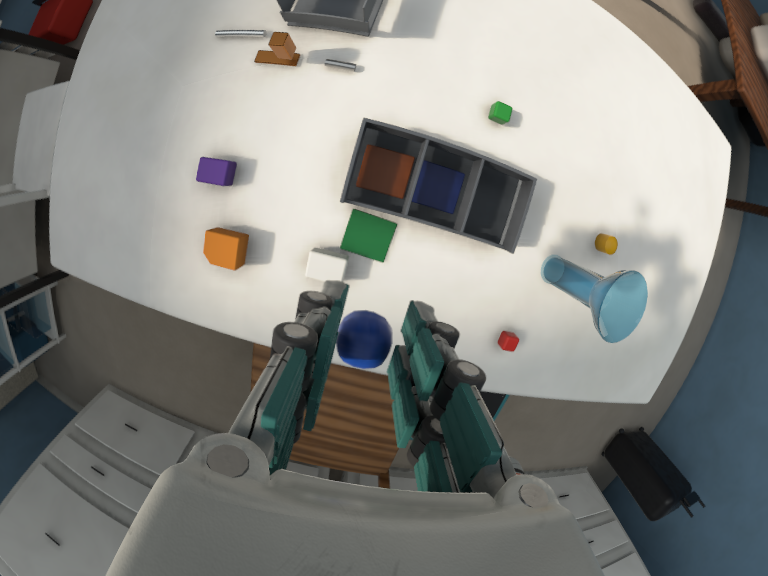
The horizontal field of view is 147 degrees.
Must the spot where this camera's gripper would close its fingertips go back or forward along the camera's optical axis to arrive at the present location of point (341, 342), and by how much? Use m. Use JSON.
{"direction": "forward", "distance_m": 0.024}

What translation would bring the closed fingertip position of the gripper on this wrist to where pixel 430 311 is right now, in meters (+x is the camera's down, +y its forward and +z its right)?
(-0.018, 0.004, 0.031)

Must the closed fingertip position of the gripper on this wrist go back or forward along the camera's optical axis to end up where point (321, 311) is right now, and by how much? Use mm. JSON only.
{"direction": "back", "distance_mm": 31}

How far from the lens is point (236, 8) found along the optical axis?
290 mm

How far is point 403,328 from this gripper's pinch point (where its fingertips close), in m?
0.023

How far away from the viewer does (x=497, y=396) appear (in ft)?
3.947

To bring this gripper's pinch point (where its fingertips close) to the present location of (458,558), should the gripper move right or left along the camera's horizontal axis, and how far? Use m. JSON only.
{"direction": "right", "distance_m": 0.019}

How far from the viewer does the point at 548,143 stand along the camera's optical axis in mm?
387

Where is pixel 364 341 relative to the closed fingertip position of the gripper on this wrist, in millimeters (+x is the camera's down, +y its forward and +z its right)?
(0, 19, -3)

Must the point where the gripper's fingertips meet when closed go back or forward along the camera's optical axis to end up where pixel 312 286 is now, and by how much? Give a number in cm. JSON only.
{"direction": "forward", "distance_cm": 30.1}

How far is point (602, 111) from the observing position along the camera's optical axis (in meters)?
0.364

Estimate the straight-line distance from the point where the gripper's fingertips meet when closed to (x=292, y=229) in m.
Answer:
0.322

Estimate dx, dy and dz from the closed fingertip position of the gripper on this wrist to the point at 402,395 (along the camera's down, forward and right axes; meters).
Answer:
(0.018, -0.018, 0.016)

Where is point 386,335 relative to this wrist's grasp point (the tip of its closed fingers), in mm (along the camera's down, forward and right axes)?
(-3, 24, 9)

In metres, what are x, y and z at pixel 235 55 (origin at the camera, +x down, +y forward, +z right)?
(-0.361, 0.323, -0.230)

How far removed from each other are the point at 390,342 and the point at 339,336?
1.19 inches

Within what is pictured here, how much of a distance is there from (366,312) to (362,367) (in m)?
0.033

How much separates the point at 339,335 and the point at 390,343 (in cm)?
3.0

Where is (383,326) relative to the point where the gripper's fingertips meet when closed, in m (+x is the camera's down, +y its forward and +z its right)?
(-0.008, 0.026, 0.007)

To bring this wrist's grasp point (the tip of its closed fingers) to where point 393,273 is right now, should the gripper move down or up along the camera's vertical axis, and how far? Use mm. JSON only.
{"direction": "up", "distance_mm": 52}
